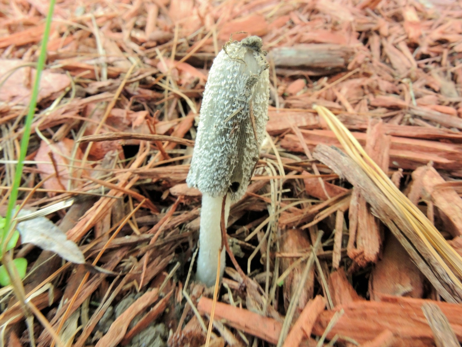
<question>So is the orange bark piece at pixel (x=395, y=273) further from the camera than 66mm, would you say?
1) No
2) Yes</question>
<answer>2</answer>
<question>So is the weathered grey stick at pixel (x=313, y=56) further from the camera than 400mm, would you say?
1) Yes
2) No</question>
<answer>2</answer>
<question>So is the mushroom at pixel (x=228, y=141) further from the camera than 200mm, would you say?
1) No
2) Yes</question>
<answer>1</answer>
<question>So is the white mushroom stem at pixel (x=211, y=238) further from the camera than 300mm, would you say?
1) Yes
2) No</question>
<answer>2</answer>
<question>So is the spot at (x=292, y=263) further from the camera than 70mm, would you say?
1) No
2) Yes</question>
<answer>2</answer>
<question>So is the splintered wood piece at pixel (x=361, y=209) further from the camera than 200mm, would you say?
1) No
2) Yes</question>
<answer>1</answer>
